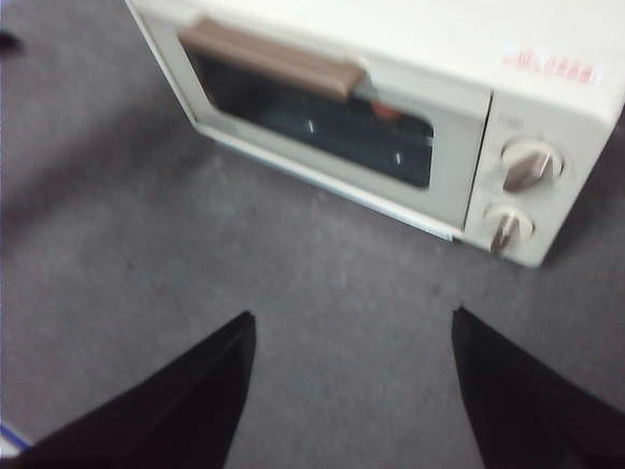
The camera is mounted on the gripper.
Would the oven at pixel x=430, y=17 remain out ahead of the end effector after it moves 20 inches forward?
No

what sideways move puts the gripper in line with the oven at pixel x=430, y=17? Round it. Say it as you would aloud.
Right by two inches

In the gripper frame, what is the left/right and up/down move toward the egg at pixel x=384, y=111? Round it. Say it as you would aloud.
Right by one inch; up by zero inches

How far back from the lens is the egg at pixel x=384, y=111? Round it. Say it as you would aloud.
Fourteen inches

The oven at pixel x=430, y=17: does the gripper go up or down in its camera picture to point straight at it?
Up

